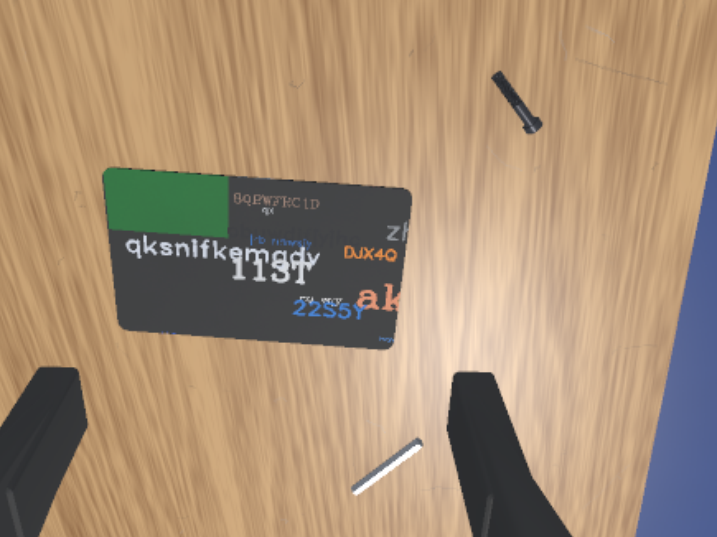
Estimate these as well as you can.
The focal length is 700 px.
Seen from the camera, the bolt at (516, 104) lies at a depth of 178 millimeters.
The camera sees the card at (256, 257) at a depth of 202 millimeters.
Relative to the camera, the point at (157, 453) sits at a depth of 241 millimeters.
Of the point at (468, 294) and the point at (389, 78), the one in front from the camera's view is the point at (389, 78).
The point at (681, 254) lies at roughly 202 millimeters from the camera.
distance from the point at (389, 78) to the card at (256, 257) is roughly 63 millimeters
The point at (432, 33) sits 173 millimeters from the camera.
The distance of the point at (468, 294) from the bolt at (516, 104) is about 58 millimeters.
